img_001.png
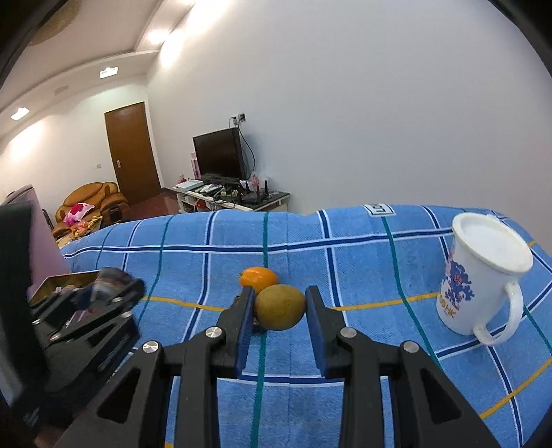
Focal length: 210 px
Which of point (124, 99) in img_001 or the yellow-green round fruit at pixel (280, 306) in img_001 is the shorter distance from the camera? the yellow-green round fruit at pixel (280, 306) in img_001
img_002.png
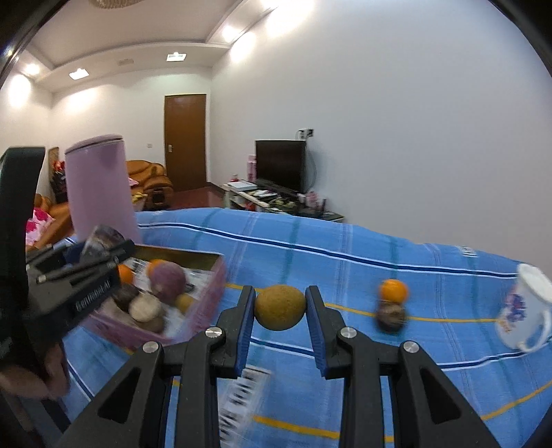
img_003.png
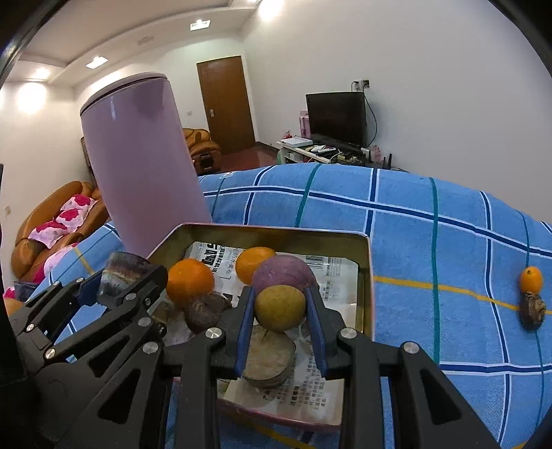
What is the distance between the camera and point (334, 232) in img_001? 24.6 centimeters
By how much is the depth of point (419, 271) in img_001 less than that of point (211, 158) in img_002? 372.0 centimeters
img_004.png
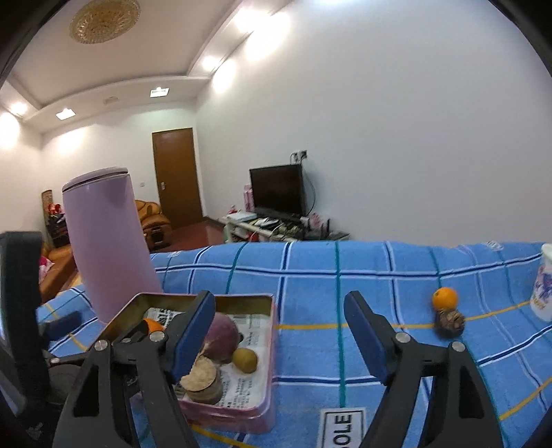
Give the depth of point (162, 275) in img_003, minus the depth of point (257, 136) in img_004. -206.8 centimeters
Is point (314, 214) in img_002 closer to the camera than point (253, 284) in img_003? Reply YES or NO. NO
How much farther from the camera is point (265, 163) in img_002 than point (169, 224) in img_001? 177.5 centimeters
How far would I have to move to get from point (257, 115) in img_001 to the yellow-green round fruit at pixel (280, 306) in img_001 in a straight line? 166.6 centimeters
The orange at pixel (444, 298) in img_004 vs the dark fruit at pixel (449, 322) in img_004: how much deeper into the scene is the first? 3.2 centimeters
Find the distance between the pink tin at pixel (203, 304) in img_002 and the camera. 20.5 centimeters
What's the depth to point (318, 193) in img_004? 172.6 centimeters
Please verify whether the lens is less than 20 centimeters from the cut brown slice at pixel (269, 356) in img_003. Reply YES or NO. YES
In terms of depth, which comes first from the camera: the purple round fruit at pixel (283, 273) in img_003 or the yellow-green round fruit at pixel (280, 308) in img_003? the yellow-green round fruit
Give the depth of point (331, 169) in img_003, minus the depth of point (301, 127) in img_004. -139.2 centimeters
